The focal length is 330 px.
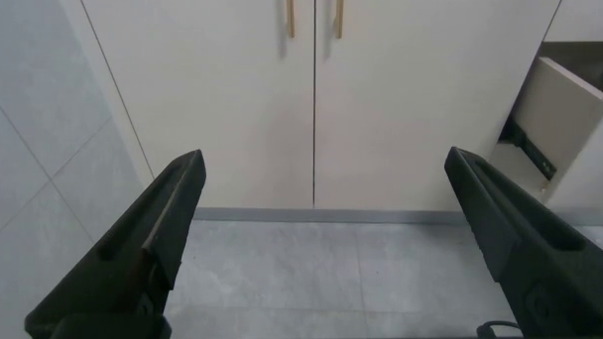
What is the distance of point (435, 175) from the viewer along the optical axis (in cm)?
78.5

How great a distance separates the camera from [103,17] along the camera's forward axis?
556 millimetres

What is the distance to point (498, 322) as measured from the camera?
735mm

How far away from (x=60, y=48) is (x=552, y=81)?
2.860ft

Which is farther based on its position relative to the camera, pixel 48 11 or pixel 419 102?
pixel 419 102

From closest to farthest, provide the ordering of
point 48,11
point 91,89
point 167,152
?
point 48,11 < point 91,89 < point 167,152

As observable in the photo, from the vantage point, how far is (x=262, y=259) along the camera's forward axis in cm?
89.6

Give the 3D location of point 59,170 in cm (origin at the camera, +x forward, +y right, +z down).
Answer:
(54.6, -41.3, 0.3)

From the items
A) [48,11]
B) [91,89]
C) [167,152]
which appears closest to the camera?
[48,11]

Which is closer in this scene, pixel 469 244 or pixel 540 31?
pixel 540 31

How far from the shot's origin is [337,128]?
0.699m

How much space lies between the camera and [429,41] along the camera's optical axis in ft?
1.854

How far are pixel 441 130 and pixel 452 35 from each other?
205mm

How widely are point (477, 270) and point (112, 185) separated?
92.1 cm

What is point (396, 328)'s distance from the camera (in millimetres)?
748

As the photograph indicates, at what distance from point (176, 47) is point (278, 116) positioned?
0.757 feet

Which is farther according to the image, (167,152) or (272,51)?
(167,152)

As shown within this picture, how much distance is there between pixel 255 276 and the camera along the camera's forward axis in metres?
0.860

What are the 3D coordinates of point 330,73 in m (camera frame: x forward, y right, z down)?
(0.614, 0.055, -0.182)

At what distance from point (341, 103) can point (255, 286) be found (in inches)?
20.37

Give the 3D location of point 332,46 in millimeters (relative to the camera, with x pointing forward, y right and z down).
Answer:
(577, 56, -220)

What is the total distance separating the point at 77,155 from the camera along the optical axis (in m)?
0.590

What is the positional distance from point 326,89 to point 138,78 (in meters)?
0.370
